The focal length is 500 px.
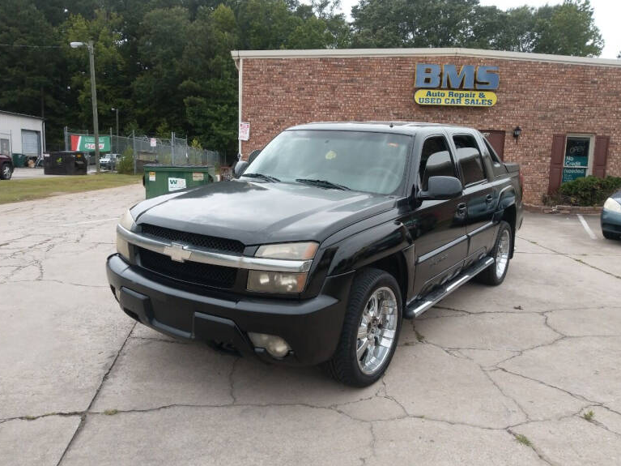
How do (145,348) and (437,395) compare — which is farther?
(145,348)

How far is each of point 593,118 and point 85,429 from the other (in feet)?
54.2

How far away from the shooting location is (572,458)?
264 cm

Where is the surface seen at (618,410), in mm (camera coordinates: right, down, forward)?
(1941, 1116, 3146)

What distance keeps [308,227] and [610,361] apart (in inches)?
108

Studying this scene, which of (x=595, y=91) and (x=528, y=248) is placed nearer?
(x=528, y=248)

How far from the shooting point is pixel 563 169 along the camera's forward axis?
1568cm

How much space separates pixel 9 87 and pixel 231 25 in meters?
27.9

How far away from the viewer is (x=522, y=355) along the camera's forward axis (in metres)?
3.99

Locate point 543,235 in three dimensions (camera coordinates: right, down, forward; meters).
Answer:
(4.75, 0.05, 10.22)

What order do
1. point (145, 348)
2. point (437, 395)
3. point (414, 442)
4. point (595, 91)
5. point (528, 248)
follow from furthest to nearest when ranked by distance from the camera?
point (595, 91)
point (528, 248)
point (145, 348)
point (437, 395)
point (414, 442)

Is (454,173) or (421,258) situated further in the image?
(454,173)

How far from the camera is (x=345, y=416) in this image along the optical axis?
3.00 meters

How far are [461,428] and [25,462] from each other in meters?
2.33

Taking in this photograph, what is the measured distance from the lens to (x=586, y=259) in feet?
25.7

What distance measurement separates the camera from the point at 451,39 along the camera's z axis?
49890 millimetres

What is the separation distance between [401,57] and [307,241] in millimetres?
13514

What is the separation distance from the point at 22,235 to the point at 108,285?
3.91 m

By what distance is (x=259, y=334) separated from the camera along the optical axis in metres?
2.81

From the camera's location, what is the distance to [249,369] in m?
3.59

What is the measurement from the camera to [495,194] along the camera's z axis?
17.8ft

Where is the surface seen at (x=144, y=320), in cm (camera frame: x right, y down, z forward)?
(-106, 56, 321)

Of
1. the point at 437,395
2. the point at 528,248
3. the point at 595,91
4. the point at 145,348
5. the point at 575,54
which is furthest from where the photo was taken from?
the point at 575,54
